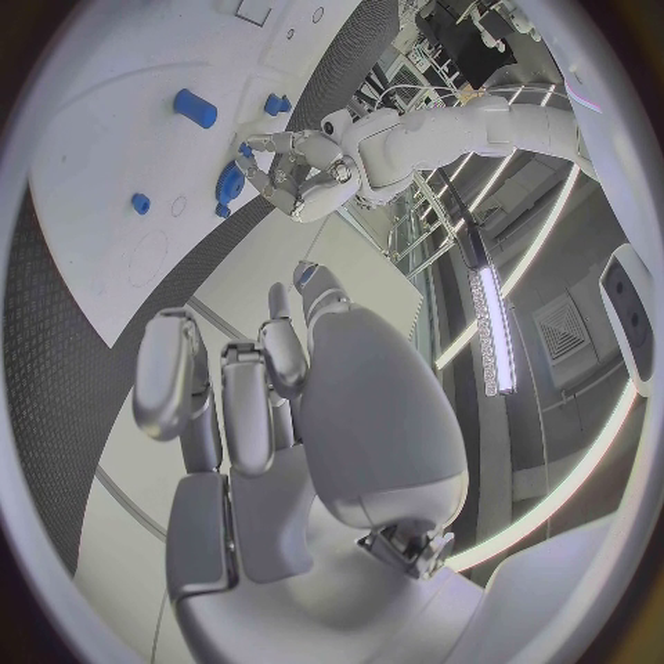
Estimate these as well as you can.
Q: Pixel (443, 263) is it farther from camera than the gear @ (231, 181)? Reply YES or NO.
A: YES
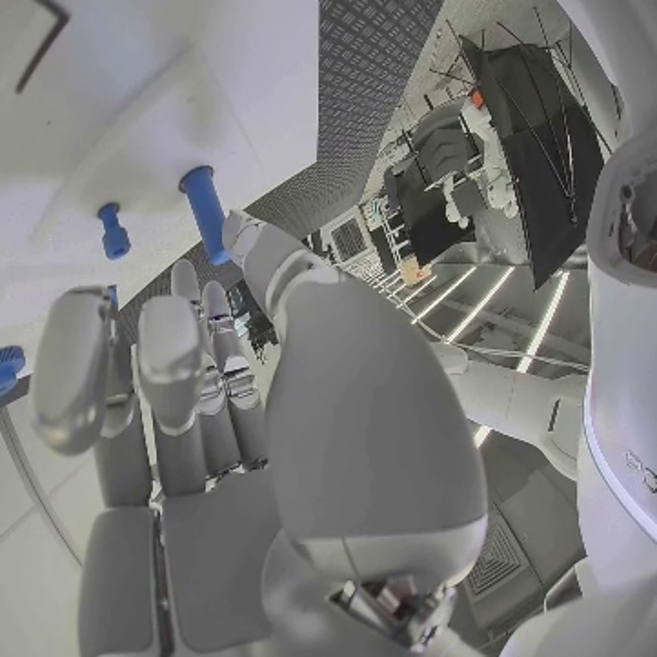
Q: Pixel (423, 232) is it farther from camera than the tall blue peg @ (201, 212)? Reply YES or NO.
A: YES
